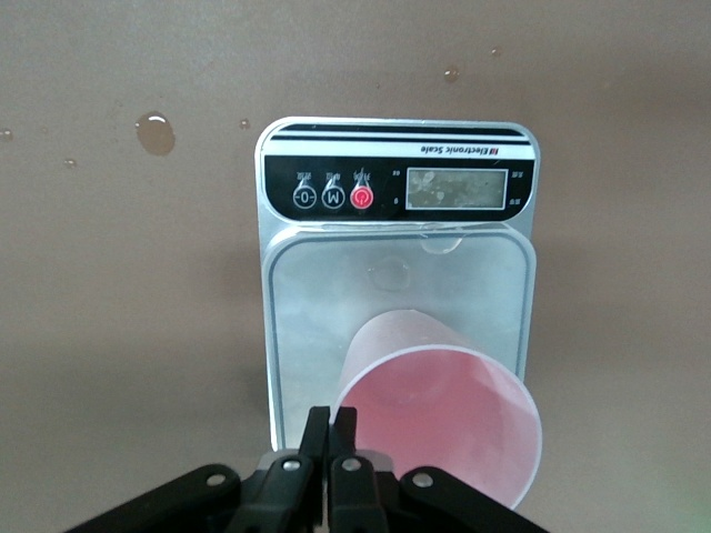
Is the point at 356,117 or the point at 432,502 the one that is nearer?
the point at 432,502

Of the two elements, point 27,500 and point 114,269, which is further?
point 27,500

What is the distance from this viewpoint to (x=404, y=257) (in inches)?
8.77

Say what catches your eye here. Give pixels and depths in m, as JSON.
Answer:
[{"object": "pink cup", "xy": [444, 414], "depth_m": 0.213}]

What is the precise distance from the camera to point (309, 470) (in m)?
0.116

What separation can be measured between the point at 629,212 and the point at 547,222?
0.175 feet

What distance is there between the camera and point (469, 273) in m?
0.226

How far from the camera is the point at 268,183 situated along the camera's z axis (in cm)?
21.6

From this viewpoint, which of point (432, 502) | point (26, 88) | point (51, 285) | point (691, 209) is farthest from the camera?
point (691, 209)

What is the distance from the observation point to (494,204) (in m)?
0.232

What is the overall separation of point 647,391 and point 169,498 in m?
0.320

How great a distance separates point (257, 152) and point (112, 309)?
12.6 centimetres

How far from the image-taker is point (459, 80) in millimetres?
230

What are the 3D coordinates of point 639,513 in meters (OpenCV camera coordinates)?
(0.219, 0.190, 0.334)

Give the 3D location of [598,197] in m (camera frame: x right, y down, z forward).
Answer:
(0.144, -0.045, 0.257)

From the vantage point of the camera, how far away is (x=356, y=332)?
230 mm

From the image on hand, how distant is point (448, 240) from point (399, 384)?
0.268ft

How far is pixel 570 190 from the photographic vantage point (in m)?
0.253
